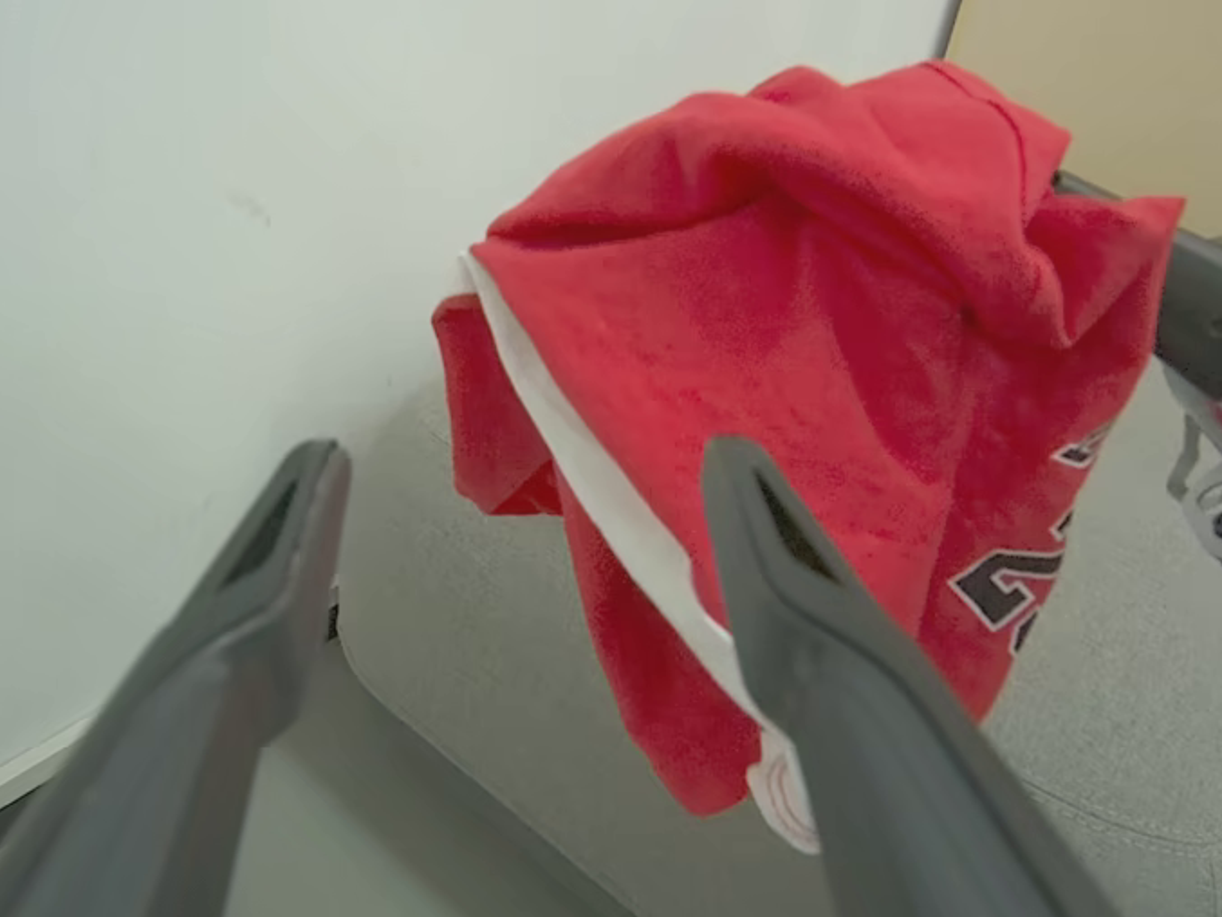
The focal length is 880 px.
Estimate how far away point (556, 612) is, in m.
0.515
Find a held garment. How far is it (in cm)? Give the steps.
Pixel: (829, 302)
Endpoints: (485, 240), (1057, 576)
Apparent span = √((1057 − 485)² + (576 − 240)²) = 663 px
Actual span ≈ 14.1 cm
Depth = focal length × actual span / apparent span = 880 × 14.1 / 663 = 18.7 cm
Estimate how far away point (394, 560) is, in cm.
59.9
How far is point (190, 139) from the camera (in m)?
0.551
